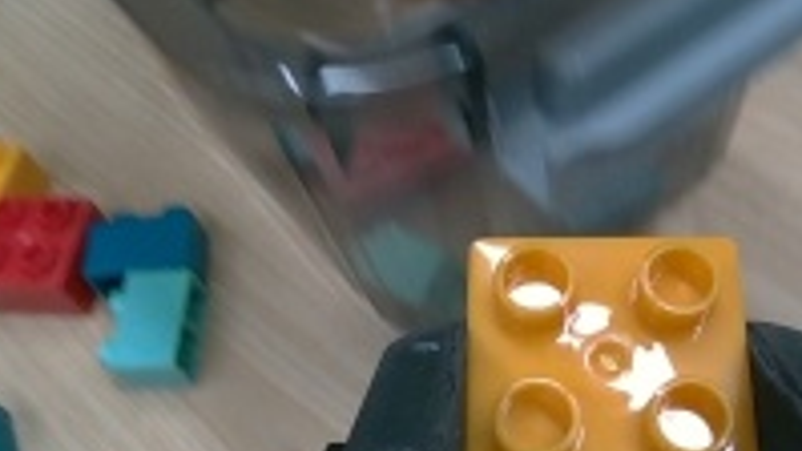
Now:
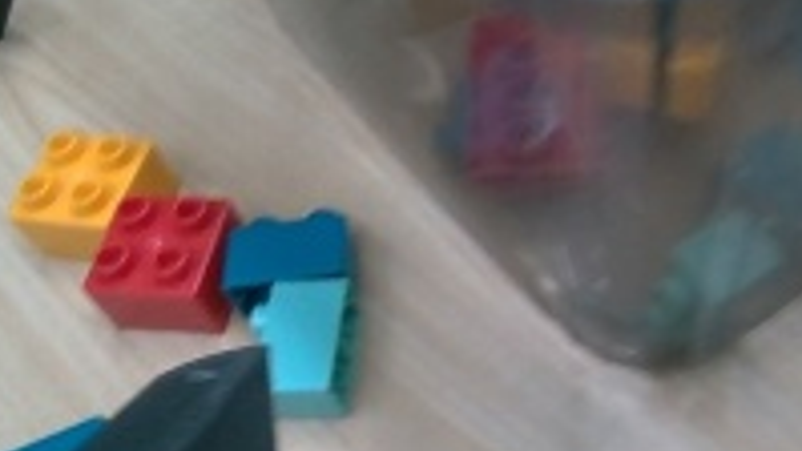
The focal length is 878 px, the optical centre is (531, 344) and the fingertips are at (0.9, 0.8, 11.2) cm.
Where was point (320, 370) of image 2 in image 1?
[167, 348]
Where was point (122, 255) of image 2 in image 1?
out of view
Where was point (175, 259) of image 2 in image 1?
[39, 256]
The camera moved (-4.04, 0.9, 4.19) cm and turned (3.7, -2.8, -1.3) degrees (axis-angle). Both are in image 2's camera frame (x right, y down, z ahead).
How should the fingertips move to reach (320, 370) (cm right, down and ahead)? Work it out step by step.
Same point in image 1: (167, 348)
Lens distortion: small
Corrected for the turn = (167, 348) rotated by (-3.7, 2.8, 1.3) degrees = (215, 397)
Disparity in x = 215 − 320 = -105 px
Pixels from centre = 215 − 531 = -316 px
Depth = (focal length × move right − pixels from centre × move ahead) ÷ disparity = (878 × (-4.04) − (-316) × 4.19) ÷ (-105) = (-3547.12 − (-1324.04)) ÷ (-105) = -2223.08 ÷ (-105) = 21.2 cm
Right of the camera = (x − centre x) × depth ÷ focal length = (320 − 531) × 21.2 ÷ 878 = -5.1 cm
Down from the camera = (y − centre y) × depth ÷ focal length = (370 − 344) × 21.2 ÷ 878 = 0.6 cm
From the fingertips = (right, down, depth) − fingertips = (-5.1, 0.6, 21.2) − (0.9, 0.8, 11.2) = (-6.0, -0.2, 10.0) cm
Would closing now pinch that exact spot? no
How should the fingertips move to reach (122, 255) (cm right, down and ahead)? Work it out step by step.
Same point in image 1: out of view, so can't triangulate
Depth ≈ 22.1 cm
Right of the camera = (x − centre x) × depth ÷ focal length = (122 − 531) × 22.1 ÷ 878 = -10.3 cm
Down from the camera = (y − centre y) × depth ÷ focal length = (255 − 344) × 22.1 ÷ 878 = -2.2 cm
From the fingertips = (right, down, depth) − fingertips = (-10.3, -2.2, 22.1) − (0.9, 0.8, 11.2) = (-11.2, -3.0, 10.9) cm
Would closing now pinch that exact spot? no
